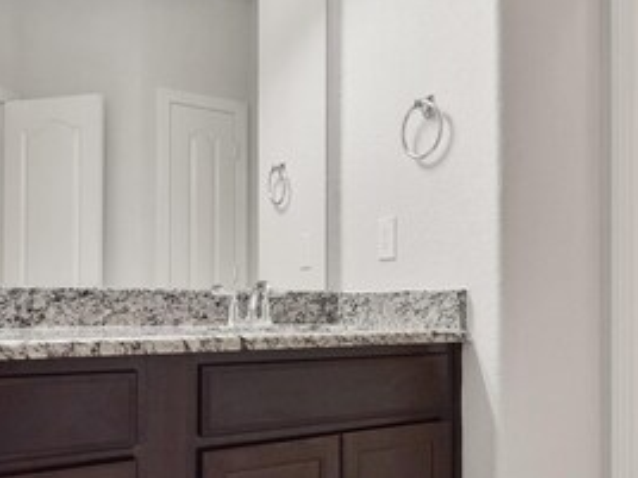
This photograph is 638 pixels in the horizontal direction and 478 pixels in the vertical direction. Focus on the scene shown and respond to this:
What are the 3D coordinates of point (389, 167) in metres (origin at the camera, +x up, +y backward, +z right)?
(0.20, -1.93, 0.20)

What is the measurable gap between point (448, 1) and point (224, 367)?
3.72ft

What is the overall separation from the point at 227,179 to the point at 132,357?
896mm

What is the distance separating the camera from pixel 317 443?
1.39 meters

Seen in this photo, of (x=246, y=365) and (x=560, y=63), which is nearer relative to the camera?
(x=246, y=365)

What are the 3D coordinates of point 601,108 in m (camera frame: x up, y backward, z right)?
(0.34, -1.80, 0.75)

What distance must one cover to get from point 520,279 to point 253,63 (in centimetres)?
104

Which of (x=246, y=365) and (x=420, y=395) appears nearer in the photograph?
(x=246, y=365)

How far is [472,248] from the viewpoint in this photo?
5.37 feet

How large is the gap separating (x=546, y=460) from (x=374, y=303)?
623mm

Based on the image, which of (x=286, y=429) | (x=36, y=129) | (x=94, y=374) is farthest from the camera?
(x=36, y=129)

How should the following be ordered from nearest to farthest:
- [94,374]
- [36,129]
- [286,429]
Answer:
[94,374], [286,429], [36,129]

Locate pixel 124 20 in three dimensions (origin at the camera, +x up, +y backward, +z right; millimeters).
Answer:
(600, -1848, -543)

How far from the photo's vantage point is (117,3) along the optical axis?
184cm

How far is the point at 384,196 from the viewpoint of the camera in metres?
1.93

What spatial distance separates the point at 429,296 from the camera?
1.71 metres

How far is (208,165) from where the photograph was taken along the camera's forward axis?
1946mm

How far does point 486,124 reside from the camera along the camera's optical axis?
1623mm

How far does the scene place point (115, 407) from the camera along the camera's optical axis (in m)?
1.14

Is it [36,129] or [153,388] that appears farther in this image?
[36,129]

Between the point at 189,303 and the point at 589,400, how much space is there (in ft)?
3.68

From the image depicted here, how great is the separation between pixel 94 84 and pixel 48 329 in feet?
2.22

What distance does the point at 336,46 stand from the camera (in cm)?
218
